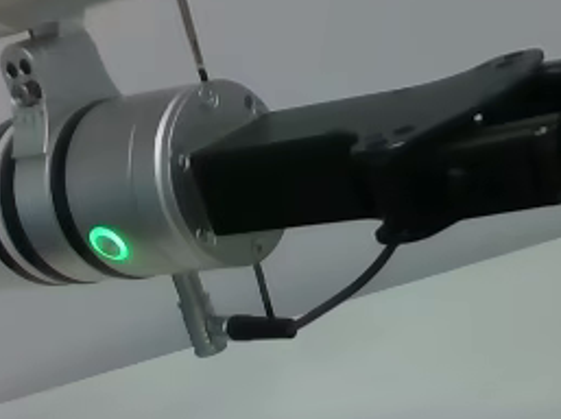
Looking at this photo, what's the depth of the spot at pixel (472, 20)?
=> Approx. 777 mm.
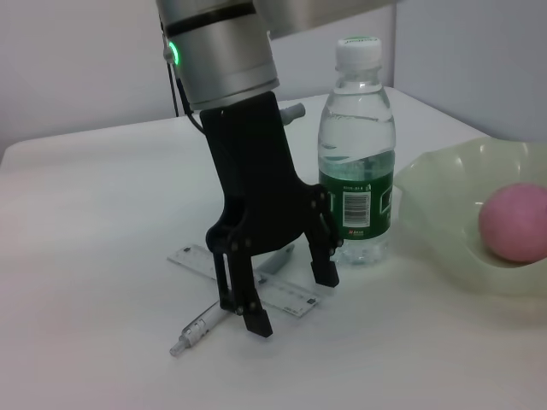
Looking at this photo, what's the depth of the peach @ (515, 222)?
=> Approx. 393 mm.
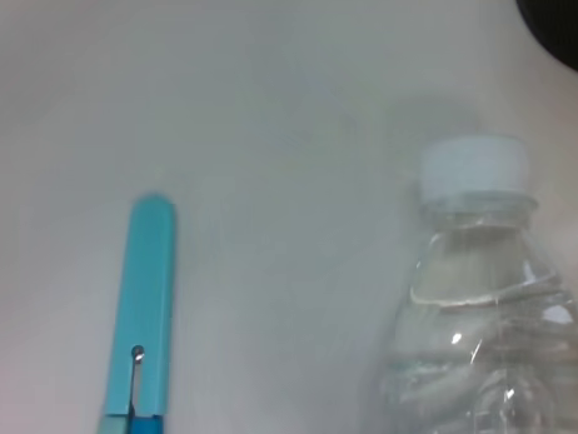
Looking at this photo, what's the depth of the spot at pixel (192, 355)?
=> Approx. 240 mm.
